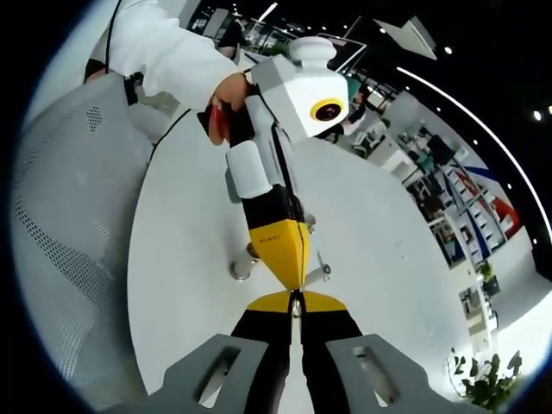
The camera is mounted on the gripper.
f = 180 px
How far off is the spot at 278,298 from whoever took this picture? Tell me briefly.
=> Roughly 4 in.
Let me know the depth of the spot at 392,200. Tell me briefly.
=> I'd say 26 in.
Give the depth of the spot at 177,339 relative to the camera. Tell me briefly.
=> Approximately 5 in.
What is the distance between the camera and the spot at 159,261? Tell me briefly.
=> It's 6 in away.
